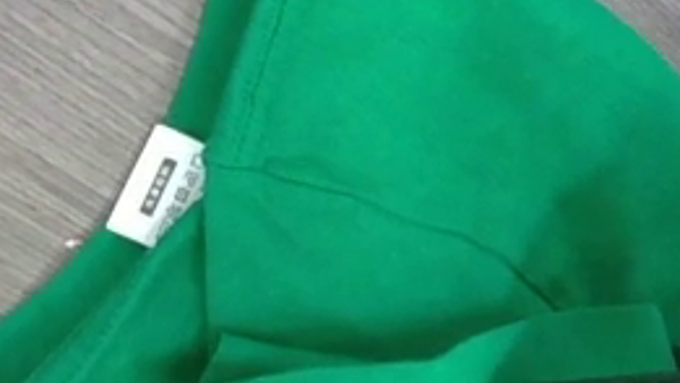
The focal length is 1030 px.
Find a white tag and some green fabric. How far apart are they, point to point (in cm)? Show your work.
White tag: at (165, 183), depth ≈ 26.6 cm
Green fabric: at (472, 196), depth ≈ 29.0 cm
Difference in the image plane ≈ 8.4 cm
Depth difference = 29.0 - 26.6 = 2.4 cm
Straight-line distance = √(difference in the image plane² + depth difference²) = √(8.4² + 2.4²) = 8.7 cm
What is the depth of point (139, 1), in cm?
26.1
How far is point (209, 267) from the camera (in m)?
0.266
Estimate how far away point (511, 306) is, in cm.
29.5
